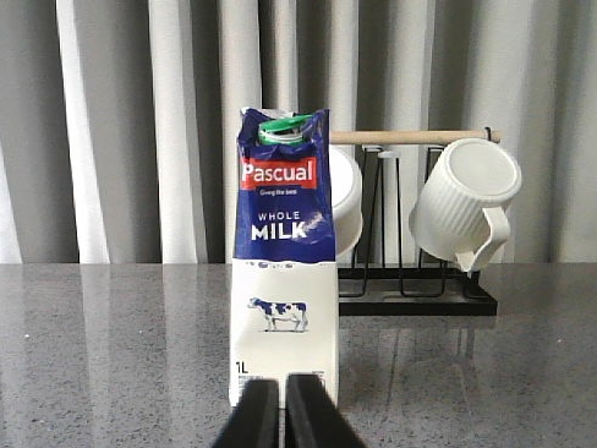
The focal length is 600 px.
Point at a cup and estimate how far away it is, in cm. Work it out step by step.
Position in the image: (459, 225)
Opposite edges: (442, 259), (498, 147)
Apparent size = sqrt((498 - 442)^2 + (259 - 147)^2) = 125 px
Actual size ≈ 11.7 cm
Depth = focal length * actual size / apparent size = 600 * 11.7 / 125 = 56.2 cm
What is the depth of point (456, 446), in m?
0.376
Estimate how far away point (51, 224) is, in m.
0.796
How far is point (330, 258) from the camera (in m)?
0.375
